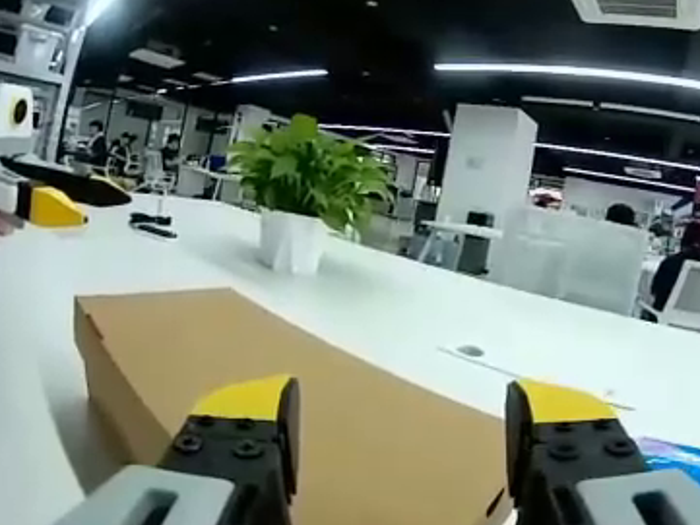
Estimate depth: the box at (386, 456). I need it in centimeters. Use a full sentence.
The distance between the lens and the box at (386, 456) is 17.1 cm.
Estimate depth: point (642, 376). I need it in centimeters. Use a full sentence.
The distance between the lens and point (642, 376) is 50.2 cm.
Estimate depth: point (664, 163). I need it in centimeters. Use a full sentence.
The distance between the lens and point (664, 163) is 424.7 cm.
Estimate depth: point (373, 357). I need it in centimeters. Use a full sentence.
The distance between the lens and point (373, 357) is 51.3 cm.
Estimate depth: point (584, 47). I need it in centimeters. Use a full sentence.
The distance between the lens and point (584, 47) is 279.0 cm.
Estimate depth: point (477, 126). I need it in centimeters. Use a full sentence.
The distance between the lens and point (477, 126) is 499.1 cm.
